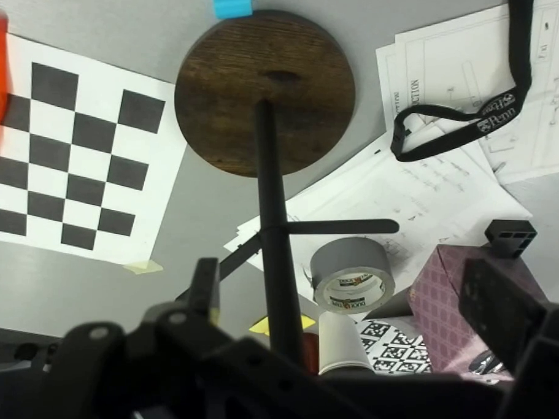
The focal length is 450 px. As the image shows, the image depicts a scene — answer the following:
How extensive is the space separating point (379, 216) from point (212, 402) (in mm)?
476

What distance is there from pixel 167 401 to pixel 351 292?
19.29 inches

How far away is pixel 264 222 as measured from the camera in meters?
0.30

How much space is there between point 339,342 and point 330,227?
0.37 meters

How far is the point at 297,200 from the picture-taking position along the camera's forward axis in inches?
20.56

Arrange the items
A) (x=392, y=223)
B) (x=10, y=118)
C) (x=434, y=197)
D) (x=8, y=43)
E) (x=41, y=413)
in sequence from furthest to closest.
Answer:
(x=434, y=197) > (x=10, y=118) > (x=8, y=43) > (x=392, y=223) > (x=41, y=413)

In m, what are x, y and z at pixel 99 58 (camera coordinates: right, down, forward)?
(-0.160, -0.134, 0.393)

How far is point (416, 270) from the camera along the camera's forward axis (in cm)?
63.2

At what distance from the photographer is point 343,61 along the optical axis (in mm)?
396

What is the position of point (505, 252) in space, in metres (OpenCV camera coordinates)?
(0.284, 0.054, 0.586)

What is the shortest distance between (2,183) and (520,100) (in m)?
0.54

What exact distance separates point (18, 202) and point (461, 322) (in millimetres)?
527

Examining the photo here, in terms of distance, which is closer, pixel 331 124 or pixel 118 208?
pixel 331 124

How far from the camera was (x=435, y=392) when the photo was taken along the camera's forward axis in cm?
9.3

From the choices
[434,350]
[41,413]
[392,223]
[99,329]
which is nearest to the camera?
[41,413]

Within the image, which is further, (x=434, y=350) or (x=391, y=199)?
(x=434, y=350)

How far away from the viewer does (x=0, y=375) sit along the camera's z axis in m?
1.94

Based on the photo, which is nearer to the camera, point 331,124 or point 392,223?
point 392,223

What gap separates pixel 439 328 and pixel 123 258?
0.41m

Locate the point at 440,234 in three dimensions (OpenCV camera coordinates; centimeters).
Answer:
(20.2, 3.1, 58.4)

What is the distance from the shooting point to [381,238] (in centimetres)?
57.8

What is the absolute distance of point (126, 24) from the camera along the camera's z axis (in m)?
0.37

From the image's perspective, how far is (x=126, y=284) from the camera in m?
0.61
